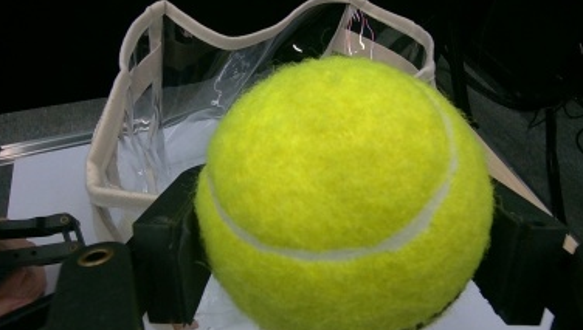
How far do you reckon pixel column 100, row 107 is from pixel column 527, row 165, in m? 1.72 m
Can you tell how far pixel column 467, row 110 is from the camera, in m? 1.40 m
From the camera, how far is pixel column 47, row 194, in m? 0.39 m
